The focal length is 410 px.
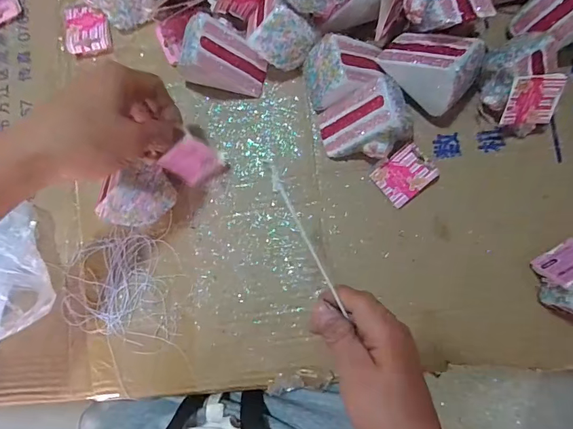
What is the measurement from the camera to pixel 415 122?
429 mm

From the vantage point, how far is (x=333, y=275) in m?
0.429

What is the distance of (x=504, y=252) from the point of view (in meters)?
0.413

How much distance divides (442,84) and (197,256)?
0.295 m

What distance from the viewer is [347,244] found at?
430 millimetres

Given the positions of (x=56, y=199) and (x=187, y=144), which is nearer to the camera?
(x=187, y=144)

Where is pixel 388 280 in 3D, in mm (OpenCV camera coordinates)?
(105, 68, 423)

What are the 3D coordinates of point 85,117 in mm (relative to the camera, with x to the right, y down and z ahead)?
(-143, -69, 292)

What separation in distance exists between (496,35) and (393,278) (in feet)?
0.910

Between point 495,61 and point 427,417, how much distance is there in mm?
315

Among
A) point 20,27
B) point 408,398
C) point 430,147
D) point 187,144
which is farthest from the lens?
point 20,27

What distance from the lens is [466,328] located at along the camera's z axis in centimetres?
41.6

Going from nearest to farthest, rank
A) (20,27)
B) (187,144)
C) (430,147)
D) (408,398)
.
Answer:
(408,398)
(187,144)
(430,147)
(20,27)

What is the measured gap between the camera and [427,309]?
41.8 centimetres

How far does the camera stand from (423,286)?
1.380 feet

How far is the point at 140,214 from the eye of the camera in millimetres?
416

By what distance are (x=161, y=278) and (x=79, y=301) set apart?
0.093m

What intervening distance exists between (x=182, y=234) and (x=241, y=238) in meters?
0.064

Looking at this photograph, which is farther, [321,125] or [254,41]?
[321,125]

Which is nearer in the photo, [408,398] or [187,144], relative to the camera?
[408,398]

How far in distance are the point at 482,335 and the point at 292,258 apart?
206 millimetres

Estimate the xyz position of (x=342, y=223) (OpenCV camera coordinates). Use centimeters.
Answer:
(5.9, 1.0, 43.4)

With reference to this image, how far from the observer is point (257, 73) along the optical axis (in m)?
0.444
